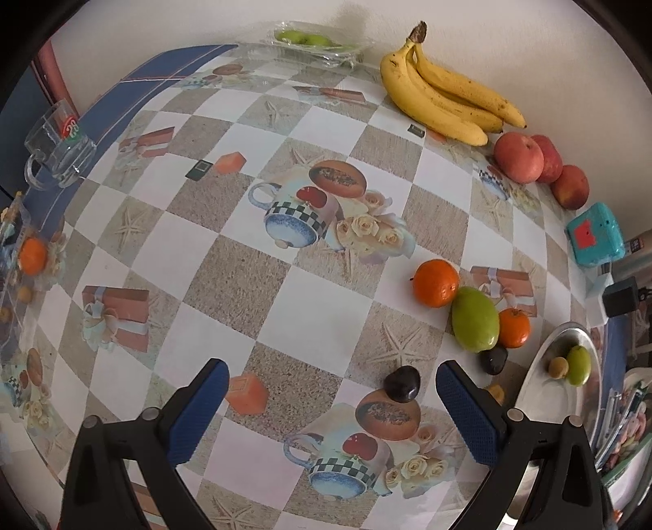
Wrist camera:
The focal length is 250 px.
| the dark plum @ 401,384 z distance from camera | 15.3 cm. |
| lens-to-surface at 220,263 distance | 17.7 cm. |
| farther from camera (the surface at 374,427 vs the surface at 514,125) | The surface at 514,125. |
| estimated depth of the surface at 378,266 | 19.2 cm. |
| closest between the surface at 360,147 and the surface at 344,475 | The surface at 344,475. |
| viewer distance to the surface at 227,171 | 19.9 cm. |
